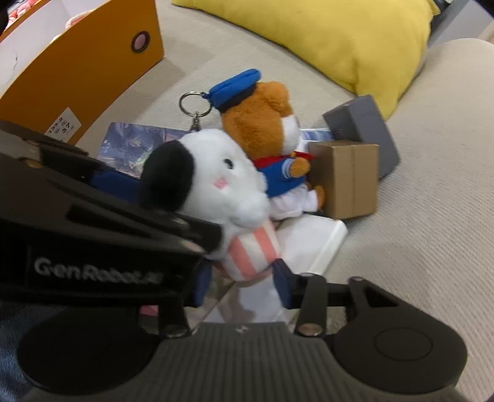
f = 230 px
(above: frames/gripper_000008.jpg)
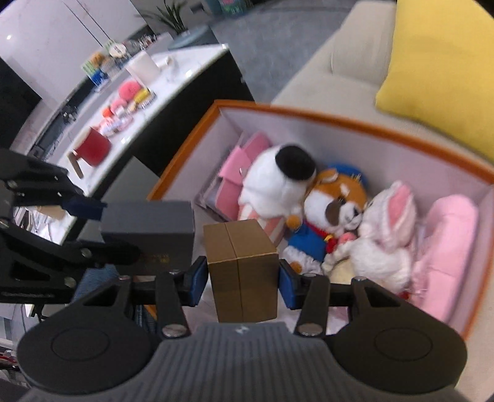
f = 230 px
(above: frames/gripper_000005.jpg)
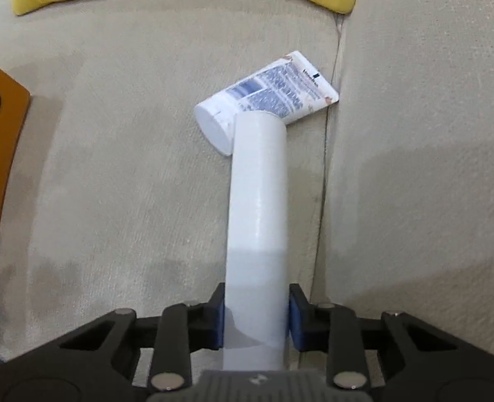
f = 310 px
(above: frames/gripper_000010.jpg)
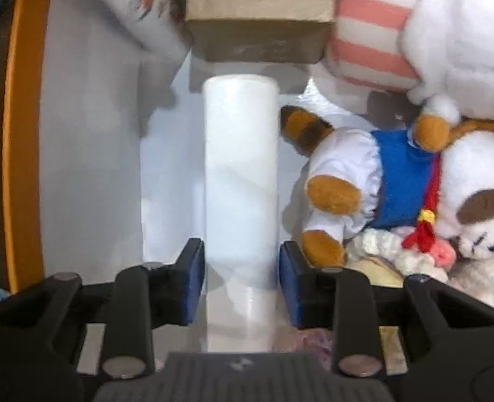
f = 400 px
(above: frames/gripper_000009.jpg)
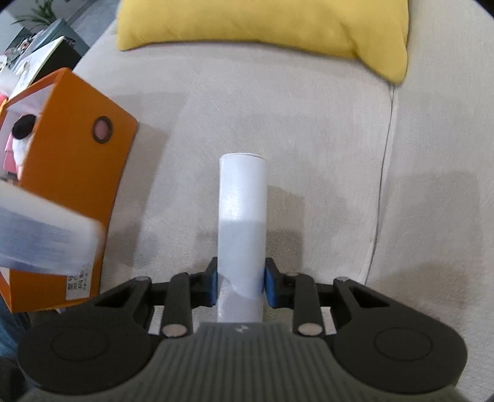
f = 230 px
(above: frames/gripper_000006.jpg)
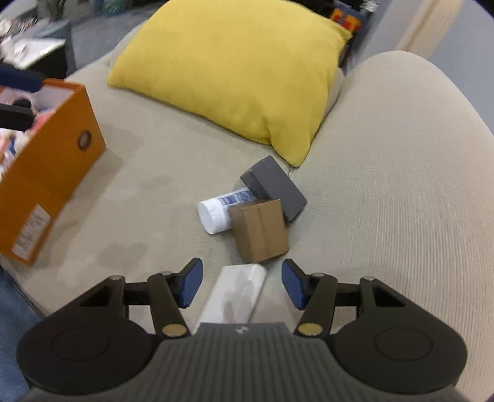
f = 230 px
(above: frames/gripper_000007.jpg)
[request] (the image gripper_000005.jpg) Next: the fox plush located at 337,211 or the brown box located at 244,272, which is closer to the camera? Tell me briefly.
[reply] The brown box is the nearer one.
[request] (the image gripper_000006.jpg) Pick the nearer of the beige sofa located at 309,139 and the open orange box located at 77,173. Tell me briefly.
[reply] The open orange box is closer.
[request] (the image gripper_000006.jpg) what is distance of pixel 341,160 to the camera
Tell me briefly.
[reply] 201 millimetres.
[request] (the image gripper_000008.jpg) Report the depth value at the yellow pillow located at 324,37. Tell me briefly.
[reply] Maybe 239 millimetres.
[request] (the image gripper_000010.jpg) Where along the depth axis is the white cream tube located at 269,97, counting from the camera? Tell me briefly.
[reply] Roughly 200 millimetres from the viewpoint.
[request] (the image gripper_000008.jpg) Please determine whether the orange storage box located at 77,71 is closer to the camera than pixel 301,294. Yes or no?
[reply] no
